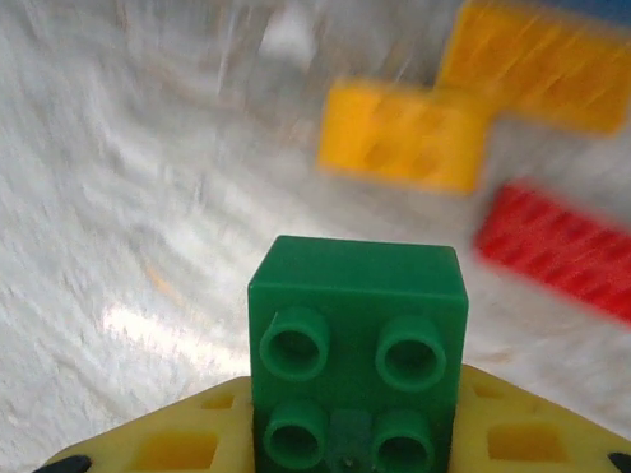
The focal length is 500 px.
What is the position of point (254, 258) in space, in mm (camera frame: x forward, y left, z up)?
(205, 25, -9)

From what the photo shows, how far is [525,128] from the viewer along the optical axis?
0.18m

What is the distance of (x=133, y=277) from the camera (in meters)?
0.21

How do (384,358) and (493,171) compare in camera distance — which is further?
(493,171)

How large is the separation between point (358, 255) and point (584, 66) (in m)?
0.13

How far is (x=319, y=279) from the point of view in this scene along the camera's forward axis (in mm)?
71

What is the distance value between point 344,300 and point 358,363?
0.033 feet

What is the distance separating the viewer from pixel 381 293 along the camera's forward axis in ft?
0.22

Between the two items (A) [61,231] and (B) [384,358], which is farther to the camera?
(A) [61,231]

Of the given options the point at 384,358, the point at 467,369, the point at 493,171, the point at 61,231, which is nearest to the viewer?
the point at 384,358

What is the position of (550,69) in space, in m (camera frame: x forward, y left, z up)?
(0.162, -0.080, 0.057)

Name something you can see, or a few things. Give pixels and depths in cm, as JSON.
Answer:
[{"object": "green brick", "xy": [356, 385], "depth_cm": 7.3}]

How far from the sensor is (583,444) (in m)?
0.06

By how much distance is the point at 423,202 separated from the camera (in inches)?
7.61

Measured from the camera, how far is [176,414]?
7.7 cm

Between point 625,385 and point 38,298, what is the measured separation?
245 millimetres

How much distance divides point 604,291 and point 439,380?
13.0 cm

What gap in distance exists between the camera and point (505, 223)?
0.17m
